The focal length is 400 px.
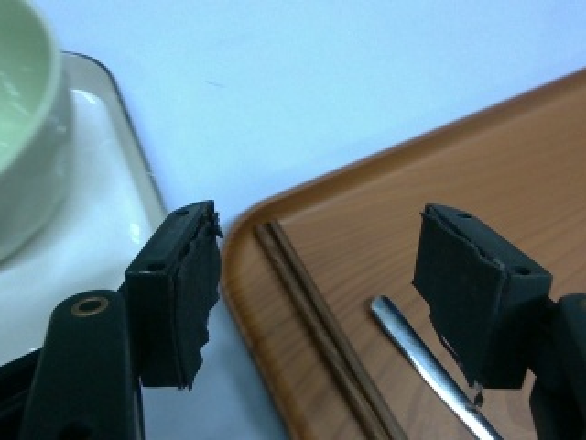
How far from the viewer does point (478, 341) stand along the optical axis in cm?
7.9

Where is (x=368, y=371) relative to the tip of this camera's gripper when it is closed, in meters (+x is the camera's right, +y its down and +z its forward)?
(0.023, 0.050, 0.039)

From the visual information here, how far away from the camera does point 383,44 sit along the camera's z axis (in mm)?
249

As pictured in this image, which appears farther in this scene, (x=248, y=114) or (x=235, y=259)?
(x=248, y=114)

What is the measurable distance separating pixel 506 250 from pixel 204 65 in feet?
0.639

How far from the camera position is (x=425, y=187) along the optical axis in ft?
0.645

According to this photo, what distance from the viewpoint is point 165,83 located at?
0.214 m

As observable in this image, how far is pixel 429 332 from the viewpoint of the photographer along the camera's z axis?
0.163m

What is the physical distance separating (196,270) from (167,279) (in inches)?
0.53

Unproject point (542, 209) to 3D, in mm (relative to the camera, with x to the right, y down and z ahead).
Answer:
(123, -5, 198)

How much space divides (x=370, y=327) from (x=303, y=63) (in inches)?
6.12

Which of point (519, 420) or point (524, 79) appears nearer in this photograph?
point (519, 420)

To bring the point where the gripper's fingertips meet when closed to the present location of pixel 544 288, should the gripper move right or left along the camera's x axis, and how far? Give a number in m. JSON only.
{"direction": "right", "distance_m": 0.039}

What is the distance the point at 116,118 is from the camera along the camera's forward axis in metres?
0.192

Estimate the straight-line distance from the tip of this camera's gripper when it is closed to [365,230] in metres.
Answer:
0.073

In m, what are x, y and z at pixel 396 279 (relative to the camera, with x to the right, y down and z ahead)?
(0.044, 0.026, 0.172)

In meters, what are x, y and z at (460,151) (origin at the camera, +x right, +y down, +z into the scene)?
(0.087, -0.036, 0.210)

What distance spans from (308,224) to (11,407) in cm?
13.3

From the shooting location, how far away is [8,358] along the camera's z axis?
5.60 inches

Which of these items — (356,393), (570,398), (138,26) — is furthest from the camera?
(138,26)

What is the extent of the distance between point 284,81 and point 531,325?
0.609 ft

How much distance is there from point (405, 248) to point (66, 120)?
0.474ft

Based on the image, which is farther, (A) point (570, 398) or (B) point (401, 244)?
(B) point (401, 244)

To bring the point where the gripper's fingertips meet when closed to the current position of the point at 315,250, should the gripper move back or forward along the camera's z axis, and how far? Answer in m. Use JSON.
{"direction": "forward", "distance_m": 0.060}

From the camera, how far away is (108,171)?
0.603 ft

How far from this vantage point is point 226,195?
0.610 ft

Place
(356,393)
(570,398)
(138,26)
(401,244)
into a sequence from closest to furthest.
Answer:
(570,398)
(356,393)
(401,244)
(138,26)
